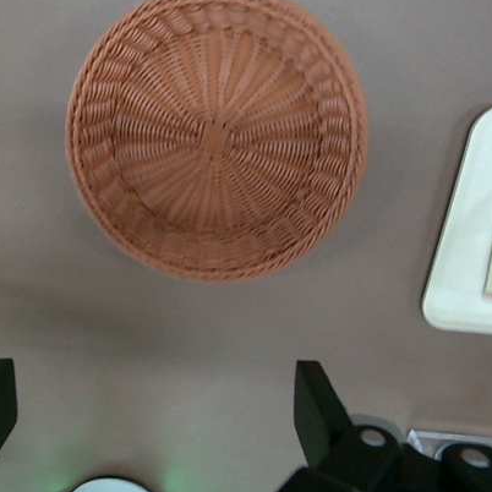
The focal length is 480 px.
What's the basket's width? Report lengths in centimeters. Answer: Maybe 29.0 cm.
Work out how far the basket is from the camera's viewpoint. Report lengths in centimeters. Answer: About 49.9 cm from the camera.
